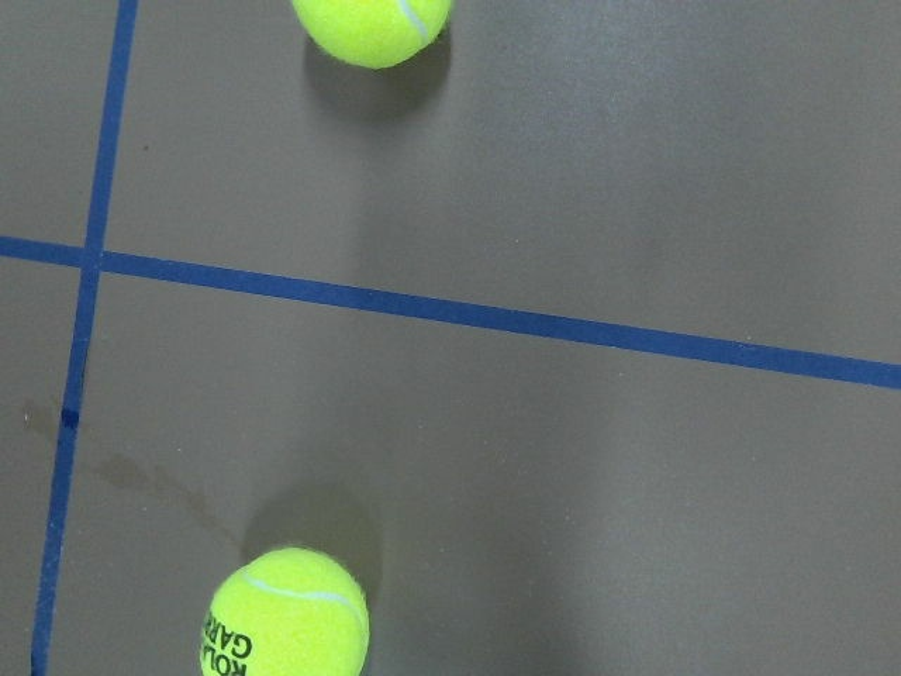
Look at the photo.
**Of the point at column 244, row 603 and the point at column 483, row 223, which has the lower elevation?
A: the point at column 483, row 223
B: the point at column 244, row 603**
A

